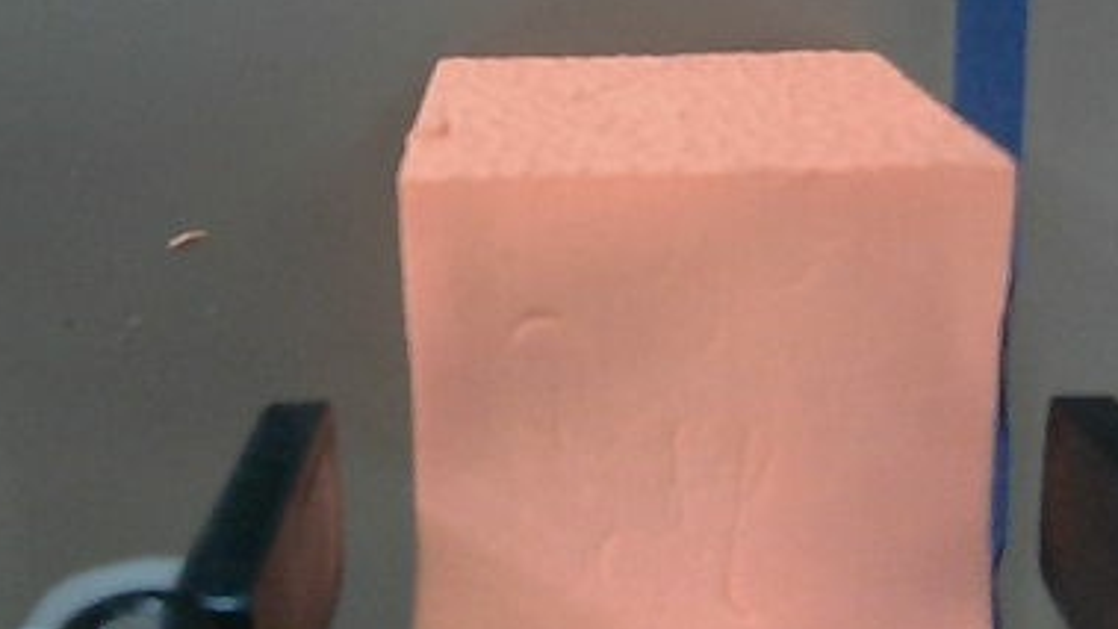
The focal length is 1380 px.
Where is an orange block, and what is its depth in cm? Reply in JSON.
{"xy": [706, 279], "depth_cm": 13.1}
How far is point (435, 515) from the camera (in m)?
0.135
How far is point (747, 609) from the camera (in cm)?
13.8
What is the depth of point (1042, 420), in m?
0.203
